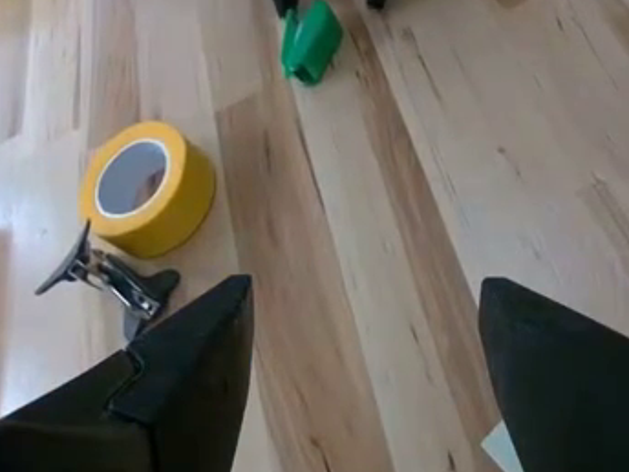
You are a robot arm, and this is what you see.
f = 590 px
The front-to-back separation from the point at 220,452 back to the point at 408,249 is 14 cm.
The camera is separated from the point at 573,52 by 23 cm.
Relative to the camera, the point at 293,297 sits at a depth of 24 cm.
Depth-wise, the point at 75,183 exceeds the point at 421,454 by 13 cm.
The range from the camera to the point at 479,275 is 21 cm.
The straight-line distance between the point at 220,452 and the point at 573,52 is 22 cm.
